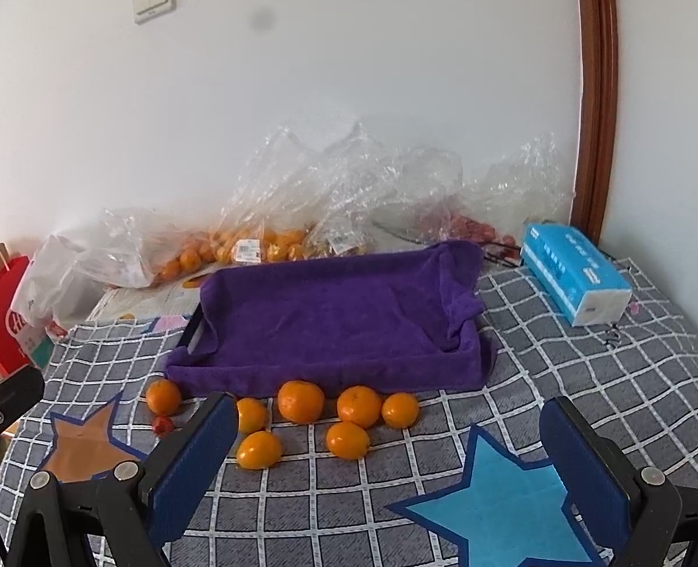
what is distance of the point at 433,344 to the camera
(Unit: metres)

0.366 m

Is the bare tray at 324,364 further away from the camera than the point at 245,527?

Yep

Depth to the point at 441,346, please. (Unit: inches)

14.3 in

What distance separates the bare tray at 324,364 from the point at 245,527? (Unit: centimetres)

16.5 cm

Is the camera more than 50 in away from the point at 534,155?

Nope

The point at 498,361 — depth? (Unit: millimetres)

334 mm

